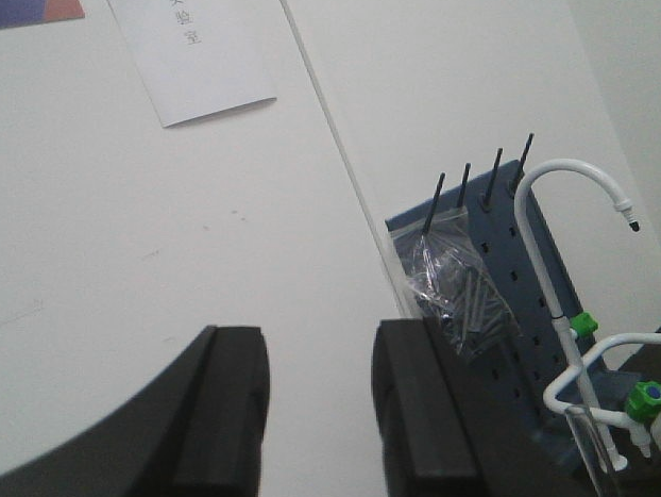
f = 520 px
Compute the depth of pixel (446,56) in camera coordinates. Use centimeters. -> 112.1 centimeters
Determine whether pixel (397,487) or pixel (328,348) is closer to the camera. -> pixel (397,487)
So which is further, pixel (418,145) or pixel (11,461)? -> pixel (418,145)
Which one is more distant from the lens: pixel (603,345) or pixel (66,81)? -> pixel (603,345)
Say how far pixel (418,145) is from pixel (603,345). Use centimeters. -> 50.7 centimeters
